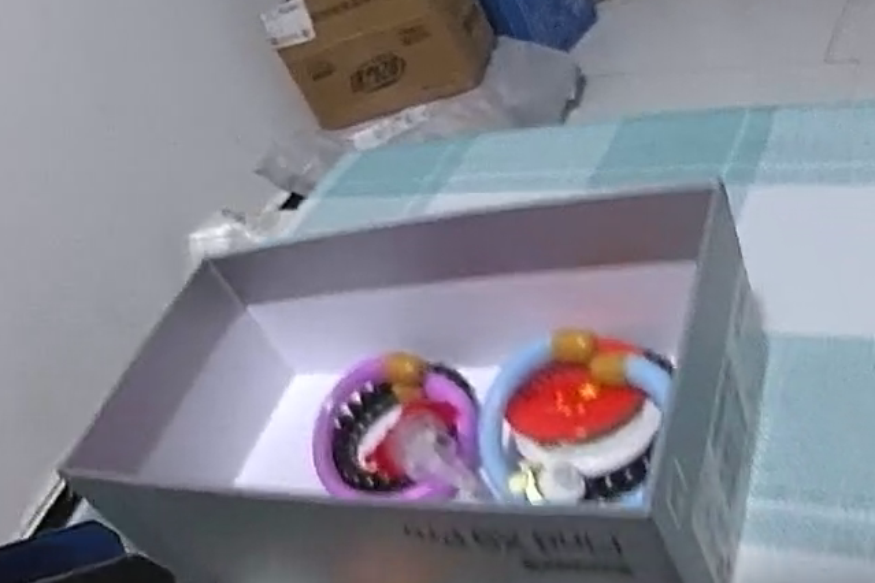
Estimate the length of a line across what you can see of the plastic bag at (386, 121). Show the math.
True size ≈ 49.2 cm
Endpoints: (263, 157), (577, 66)
Apparent size = √((577 - 263)² + (157 - 66)²) = 327 px
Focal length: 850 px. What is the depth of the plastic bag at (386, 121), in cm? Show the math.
Distance from the camera = focal length × true size / apparent size = 850 × 49.2 / 327 = 127.9 cm
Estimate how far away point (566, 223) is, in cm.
22.4
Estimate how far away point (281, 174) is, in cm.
120.5
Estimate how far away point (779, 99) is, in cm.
108.5
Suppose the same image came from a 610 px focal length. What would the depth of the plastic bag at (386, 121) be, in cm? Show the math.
Distance from the camera = focal length × true size / apparent size = 610 × 49.2 / 327 = 91.8 cm
